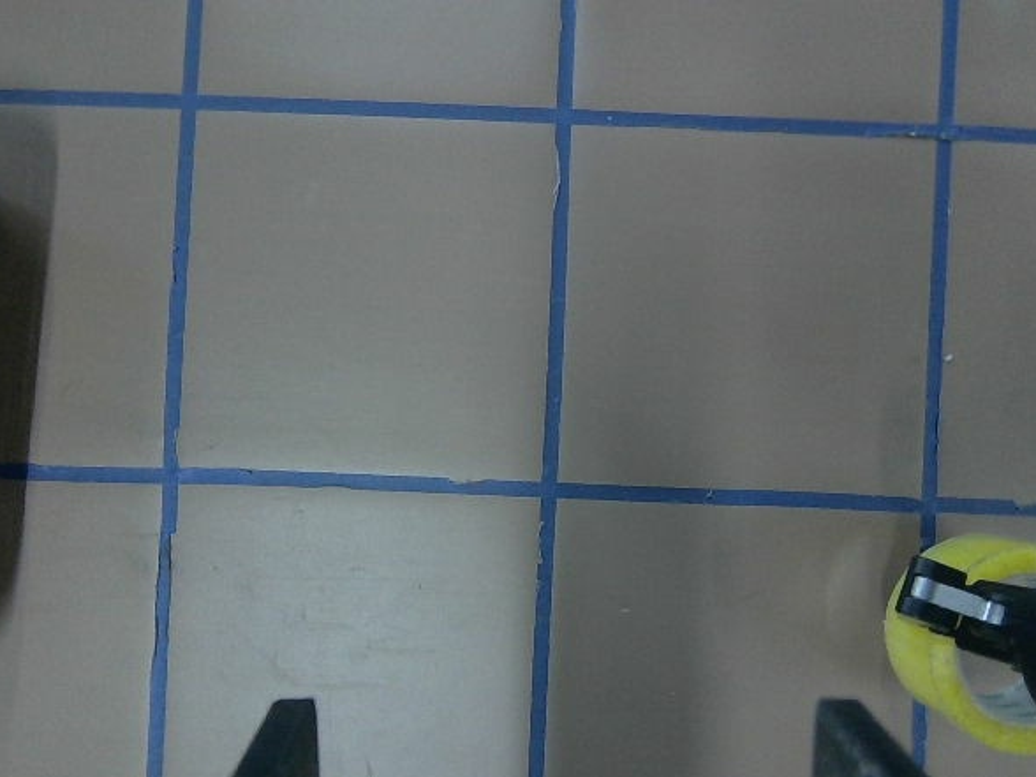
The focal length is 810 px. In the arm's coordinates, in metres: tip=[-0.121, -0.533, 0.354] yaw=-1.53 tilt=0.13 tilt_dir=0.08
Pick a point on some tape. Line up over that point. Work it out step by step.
Tape: at (1006, 721)
Going straight down, the gripper lands at: (519, 528)
Offset right in the picture ≈ 0.237 m
Offset up in the picture ≈ -0.085 m
Picture right, in the arm's axes = (cos(yaw), sin(yaw)) = (cos(-1.53), sin(-1.53)) = (0.041, -0.999)
Picture up, in the arm's axes = (-sin(yaw), cos(yaw)) = (0.999, 0.041)
Move = offset right * picture right + offset up * picture up = 0.237 * (0.041, -0.999) + (-0.085) * (0.999, 0.041) = (-0.075, -0.240) m
Goal = tip + move = (-0.121, -0.533) + (-0.075, -0.240) = (-0.196, -0.773) m
Distance to move = sqrt((-0.075)^2 + (-0.240)^2) = 0.251 m
Lined up before the move (within 0.02 m)? 0.251 >= 0.02, so no
